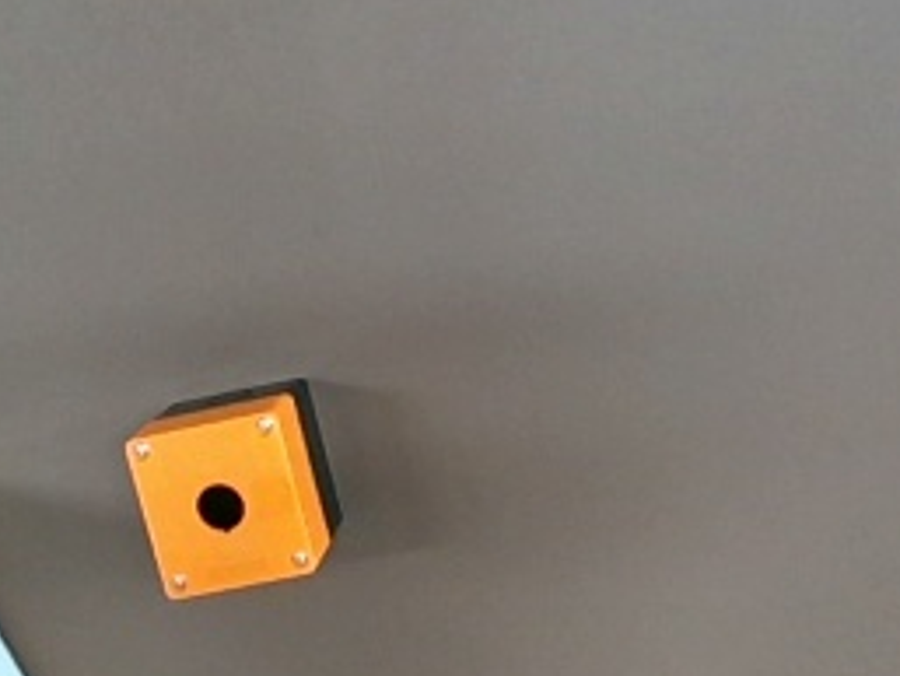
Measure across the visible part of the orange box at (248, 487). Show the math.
True size: about 8.4 cm
Endpoints: (144, 514), (327, 468)
Size in the image = sqrt((327 - 144)^2 + (514 - 468)^2) = 189 px
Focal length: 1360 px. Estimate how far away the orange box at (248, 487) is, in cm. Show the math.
Depth = focal length * true size / size in the image = 1360 * 8.4 / 189 = 60.4 cm
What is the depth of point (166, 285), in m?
0.657
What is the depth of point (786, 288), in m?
0.646
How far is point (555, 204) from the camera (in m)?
0.644
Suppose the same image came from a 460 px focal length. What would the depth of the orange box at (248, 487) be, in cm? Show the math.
Depth = focal length * true size / size in the image = 460 * 8.4 / 189 = 20.4 cm
